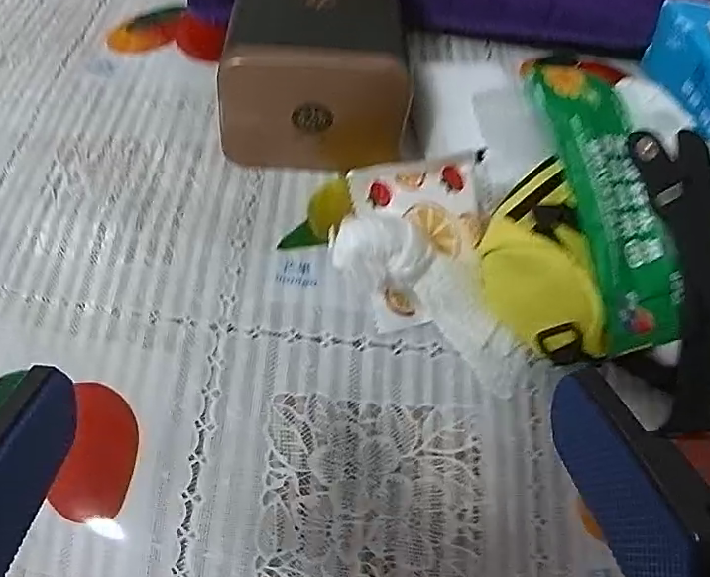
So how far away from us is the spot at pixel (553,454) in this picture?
0.222m
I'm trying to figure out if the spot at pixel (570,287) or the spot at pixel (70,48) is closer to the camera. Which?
The spot at pixel (570,287)
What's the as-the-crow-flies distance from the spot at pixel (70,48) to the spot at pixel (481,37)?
0.250m
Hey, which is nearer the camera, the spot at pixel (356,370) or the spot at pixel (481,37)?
The spot at pixel (356,370)
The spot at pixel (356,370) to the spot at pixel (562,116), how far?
0.134m
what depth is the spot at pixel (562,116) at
0.239m
